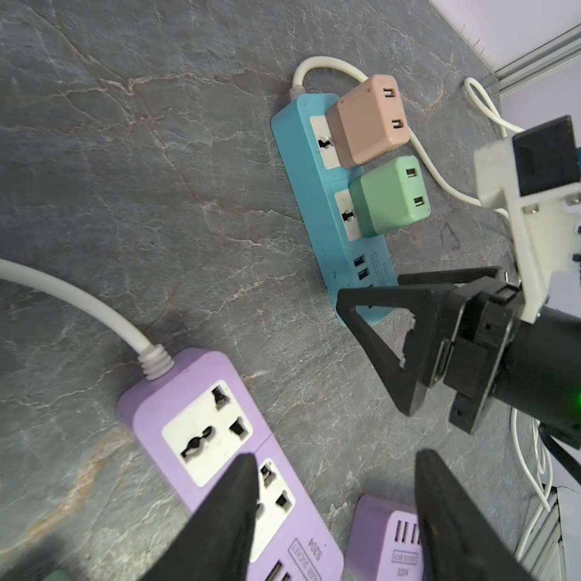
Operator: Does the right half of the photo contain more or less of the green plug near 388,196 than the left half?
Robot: More
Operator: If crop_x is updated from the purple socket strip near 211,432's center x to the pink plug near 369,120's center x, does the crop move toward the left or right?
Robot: Right
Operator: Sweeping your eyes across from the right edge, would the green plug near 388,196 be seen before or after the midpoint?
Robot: Before
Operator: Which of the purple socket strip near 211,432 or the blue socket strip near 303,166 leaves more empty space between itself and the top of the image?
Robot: The purple socket strip
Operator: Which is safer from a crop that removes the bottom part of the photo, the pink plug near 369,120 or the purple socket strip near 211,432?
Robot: The pink plug
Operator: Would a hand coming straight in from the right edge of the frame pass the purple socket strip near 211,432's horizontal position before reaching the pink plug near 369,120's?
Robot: No
